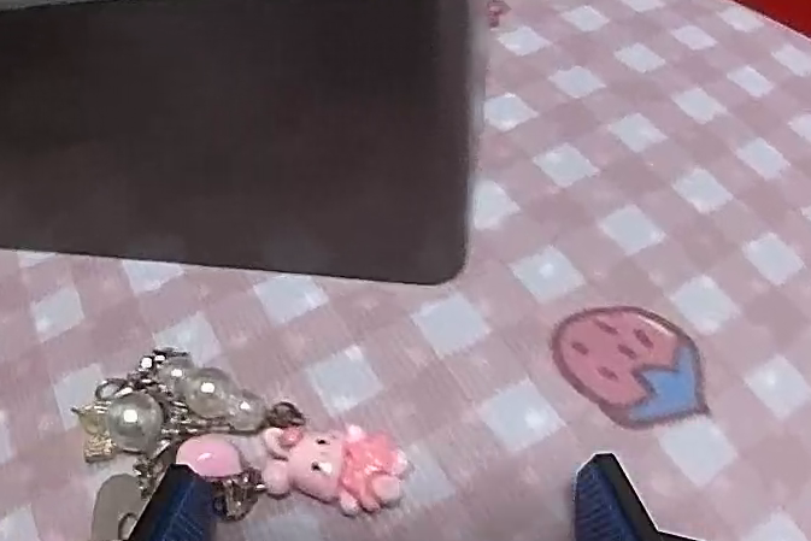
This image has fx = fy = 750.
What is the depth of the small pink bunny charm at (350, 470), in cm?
13.1
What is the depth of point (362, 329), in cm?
15.0
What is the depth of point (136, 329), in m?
0.15
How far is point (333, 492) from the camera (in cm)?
12.6
